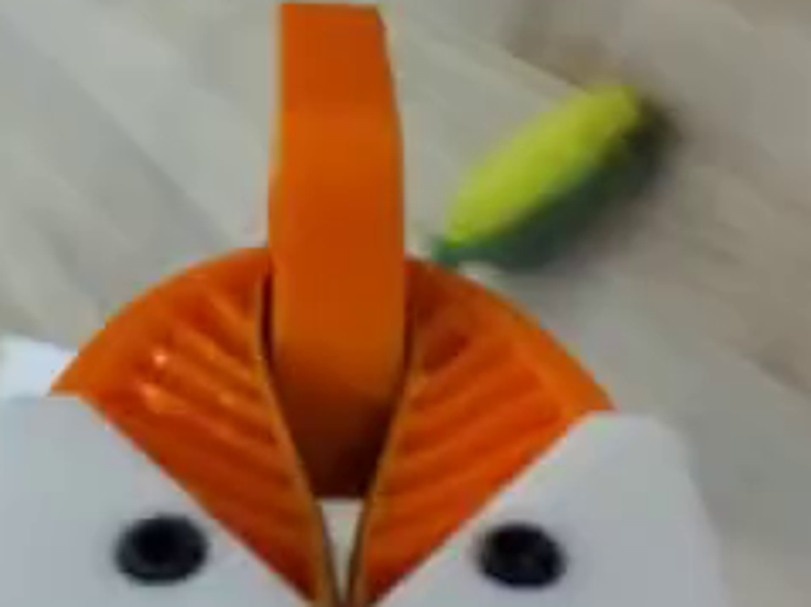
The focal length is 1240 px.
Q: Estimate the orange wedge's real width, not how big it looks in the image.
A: About 0.7 inches
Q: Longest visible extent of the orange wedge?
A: About 2.7 inches
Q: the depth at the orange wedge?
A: About 6.0 inches
